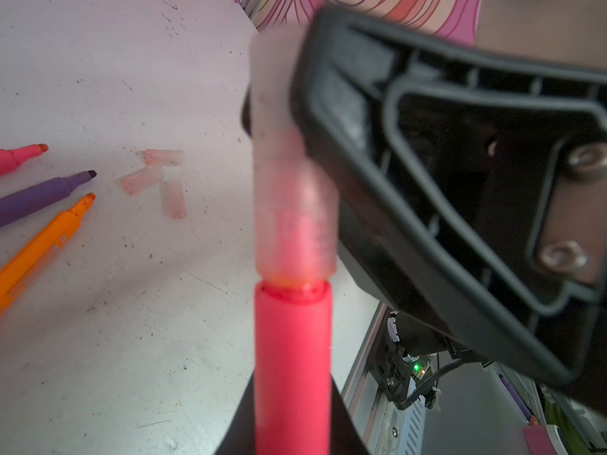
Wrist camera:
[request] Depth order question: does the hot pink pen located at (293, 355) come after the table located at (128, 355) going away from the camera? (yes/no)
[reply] No.
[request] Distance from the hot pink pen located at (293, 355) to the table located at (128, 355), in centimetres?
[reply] 18.2 cm.
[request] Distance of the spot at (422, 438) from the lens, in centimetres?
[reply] 34.7 cm.
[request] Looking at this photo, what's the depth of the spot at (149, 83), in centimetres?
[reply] 29.8 cm.
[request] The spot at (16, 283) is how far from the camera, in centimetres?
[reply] 14.0 cm.
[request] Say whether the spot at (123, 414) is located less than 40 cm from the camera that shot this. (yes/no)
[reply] Yes.
